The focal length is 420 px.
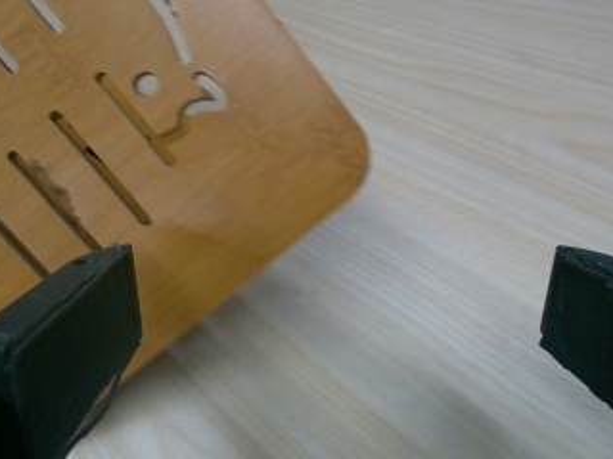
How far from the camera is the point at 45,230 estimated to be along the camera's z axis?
0.332 feet

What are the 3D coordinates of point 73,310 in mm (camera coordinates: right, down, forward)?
(-34, 12, 61)

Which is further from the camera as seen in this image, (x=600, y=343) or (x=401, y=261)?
(x=401, y=261)

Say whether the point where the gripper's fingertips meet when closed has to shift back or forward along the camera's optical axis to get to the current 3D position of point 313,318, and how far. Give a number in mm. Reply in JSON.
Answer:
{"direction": "forward", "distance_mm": 22}

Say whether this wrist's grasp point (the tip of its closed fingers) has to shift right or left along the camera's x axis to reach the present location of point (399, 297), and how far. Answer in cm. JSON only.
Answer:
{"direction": "right", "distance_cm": 2.3}

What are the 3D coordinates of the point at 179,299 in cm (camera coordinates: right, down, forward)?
(-3.1, 1.7, 10.0)

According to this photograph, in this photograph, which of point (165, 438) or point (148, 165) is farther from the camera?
point (165, 438)

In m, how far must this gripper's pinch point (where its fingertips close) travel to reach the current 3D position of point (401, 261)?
0.041

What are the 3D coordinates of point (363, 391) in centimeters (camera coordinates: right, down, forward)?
(1.6, 4.6, 11.9)

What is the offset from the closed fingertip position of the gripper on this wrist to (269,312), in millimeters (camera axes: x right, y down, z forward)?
(-20, 21, 25)

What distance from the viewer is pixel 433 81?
0.682 feet

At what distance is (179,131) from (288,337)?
2.84 inches

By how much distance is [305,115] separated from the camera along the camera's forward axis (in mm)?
103

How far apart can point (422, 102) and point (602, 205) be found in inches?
3.46

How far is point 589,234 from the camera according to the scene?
0.144 metres

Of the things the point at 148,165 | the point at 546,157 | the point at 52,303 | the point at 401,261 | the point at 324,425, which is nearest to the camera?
the point at 52,303

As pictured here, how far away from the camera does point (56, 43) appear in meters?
0.096

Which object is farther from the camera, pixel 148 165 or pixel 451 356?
pixel 451 356

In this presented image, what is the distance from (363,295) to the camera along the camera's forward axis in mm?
138

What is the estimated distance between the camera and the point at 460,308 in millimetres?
131

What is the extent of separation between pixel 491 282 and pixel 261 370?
0.079 m

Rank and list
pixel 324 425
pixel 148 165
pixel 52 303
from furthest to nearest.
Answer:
pixel 324 425
pixel 148 165
pixel 52 303

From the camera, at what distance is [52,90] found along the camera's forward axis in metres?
0.097

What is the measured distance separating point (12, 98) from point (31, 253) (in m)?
0.037

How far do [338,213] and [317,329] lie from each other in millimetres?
49

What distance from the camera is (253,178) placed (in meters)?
0.102

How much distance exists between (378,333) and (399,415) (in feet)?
0.080
